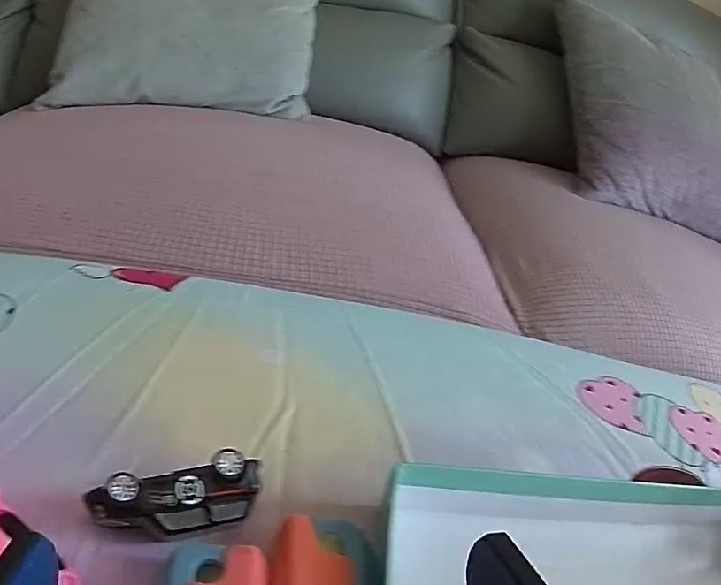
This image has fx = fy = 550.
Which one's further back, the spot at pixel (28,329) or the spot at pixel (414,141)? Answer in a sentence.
Of the spot at pixel (28,329) and the spot at pixel (414,141), the one farther from the camera is the spot at pixel (414,141).
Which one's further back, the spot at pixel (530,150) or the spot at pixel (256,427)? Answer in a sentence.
Of the spot at pixel (530,150) and the spot at pixel (256,427), the one farther from the camera is the spot at pixel (530,150).
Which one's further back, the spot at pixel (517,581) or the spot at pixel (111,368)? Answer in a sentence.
Of the spot at pixel (517,581) and the spot at pixel (111,368), the one farther from the camera is the spot at pixel (111,368).
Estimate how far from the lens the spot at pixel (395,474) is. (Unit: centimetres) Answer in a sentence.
In this image, the depth of the spot at pixel (395,474) is roughly 21.9 cm.
